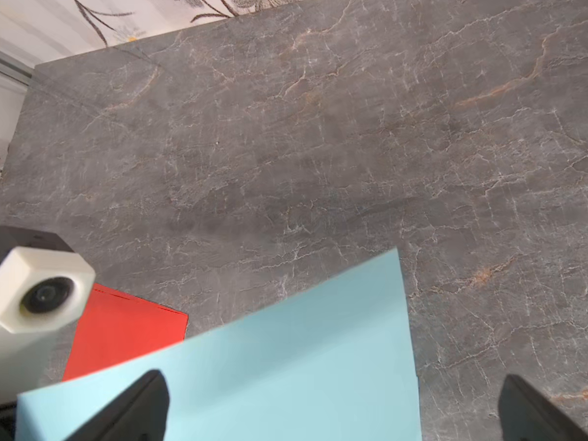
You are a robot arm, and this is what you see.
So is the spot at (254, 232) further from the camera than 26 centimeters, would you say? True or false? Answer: True.
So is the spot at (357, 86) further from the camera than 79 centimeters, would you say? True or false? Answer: False.
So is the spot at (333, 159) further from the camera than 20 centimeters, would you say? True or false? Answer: True.
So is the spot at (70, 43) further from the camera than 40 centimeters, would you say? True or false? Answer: True.
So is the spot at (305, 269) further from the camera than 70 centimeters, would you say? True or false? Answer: False.
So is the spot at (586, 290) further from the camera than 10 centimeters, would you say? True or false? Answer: True.
